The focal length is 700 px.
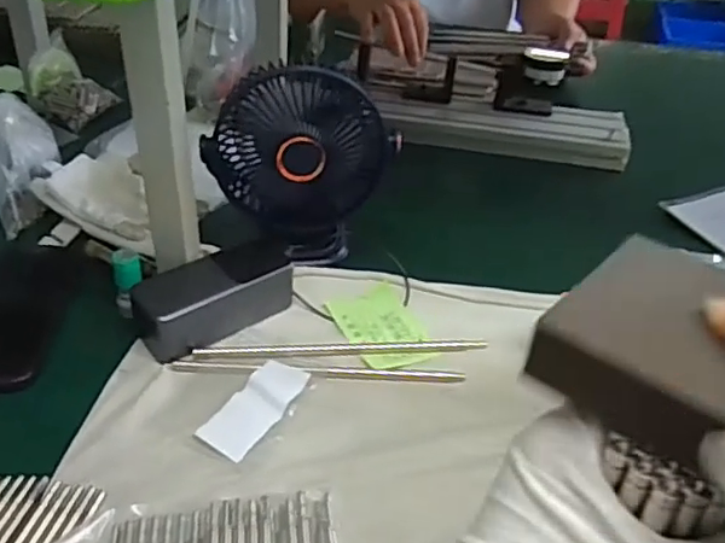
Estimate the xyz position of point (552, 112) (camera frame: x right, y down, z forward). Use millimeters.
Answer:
(240, -201, 910)

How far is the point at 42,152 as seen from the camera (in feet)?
2.387

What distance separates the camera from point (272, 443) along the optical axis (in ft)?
1.621

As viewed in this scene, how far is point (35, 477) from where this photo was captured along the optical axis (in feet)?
1.515

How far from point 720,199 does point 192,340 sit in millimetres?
616

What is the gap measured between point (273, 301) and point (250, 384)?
0.309ft

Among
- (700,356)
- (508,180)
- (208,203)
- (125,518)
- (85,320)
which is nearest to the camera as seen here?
(700,356)

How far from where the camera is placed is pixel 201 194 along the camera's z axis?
719 mm

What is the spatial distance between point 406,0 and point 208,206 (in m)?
0.414

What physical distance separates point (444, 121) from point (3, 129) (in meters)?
0.516

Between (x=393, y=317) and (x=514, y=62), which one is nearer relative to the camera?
(x=393, y=317)

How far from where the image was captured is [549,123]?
90.0cm

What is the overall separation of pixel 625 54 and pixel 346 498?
989mm

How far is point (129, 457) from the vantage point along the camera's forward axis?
1.569 feet

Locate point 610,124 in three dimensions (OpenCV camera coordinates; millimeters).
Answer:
(302, -179, 882)

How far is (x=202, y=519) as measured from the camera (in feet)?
1.442

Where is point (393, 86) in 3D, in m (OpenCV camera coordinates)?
(0.039, -0.243, 0.929)

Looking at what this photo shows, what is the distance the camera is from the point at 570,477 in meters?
0.214

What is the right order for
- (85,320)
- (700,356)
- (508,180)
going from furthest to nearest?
1. (508,180)
2. (85,320)
3. (700,356)

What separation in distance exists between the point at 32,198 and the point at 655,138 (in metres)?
0.979

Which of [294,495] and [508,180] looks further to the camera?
[508,180]

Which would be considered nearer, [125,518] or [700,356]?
[700,356]

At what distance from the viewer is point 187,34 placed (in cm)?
88.7
